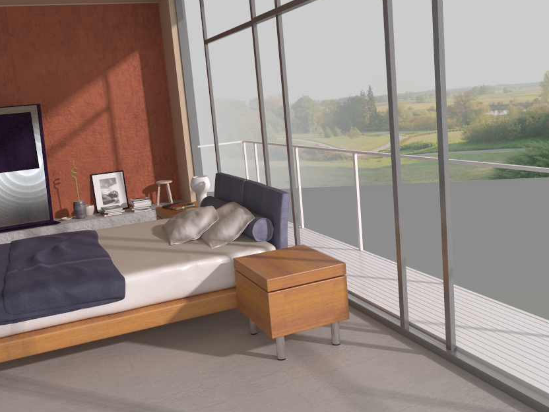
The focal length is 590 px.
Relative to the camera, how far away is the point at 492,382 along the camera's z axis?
3234 mm

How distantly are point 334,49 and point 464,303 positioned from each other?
2094 centimetres

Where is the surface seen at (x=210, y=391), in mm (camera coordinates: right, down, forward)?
(-376, 1091, 3465)

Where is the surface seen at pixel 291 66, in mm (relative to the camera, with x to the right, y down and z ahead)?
(735, -5880, 24561)

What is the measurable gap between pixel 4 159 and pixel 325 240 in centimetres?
424

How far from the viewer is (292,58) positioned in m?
24.5

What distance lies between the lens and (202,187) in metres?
6.15

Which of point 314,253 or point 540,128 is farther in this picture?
point 540,128

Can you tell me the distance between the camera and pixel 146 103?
8.48 metres

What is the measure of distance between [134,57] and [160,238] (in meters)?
4.22

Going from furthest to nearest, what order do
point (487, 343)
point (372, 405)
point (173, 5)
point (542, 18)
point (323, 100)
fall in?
point (323, 100)
point (542, 18)
point (173, 5)
point (487, 343)
point (372, 405)

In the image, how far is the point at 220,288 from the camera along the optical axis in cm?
429

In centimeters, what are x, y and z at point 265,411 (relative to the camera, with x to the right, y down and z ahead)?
(-5, 111, 319)

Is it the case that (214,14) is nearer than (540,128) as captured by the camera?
No

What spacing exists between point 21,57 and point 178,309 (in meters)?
5.27

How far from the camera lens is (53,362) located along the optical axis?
13.3 feet

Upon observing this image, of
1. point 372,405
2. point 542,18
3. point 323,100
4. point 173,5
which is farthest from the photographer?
point 323,100

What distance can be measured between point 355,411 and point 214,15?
23992 mm

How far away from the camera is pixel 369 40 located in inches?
924

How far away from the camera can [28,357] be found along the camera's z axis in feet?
13.7

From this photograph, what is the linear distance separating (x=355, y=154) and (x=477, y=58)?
18.9 m

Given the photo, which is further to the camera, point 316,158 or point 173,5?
point 316,158

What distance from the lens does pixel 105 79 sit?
820cm
